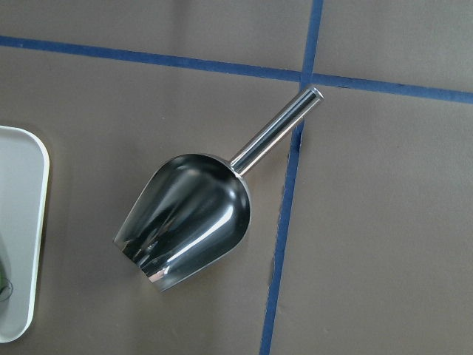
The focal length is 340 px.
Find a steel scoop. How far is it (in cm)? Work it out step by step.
Pixel: (189, 216)
Edges: (138, 266), (315, 88)
Span in the image = sqrt((315 - 138)^2 + (266 - 88)^2) = 251 px
True span ≈ 23.3 cm
Distance from the camera = focal length * true span / span in the image = 340 * 23.3 / 251 = 31.6 cm
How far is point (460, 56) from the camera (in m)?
0.317
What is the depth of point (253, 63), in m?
0.330
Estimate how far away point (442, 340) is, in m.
0.334
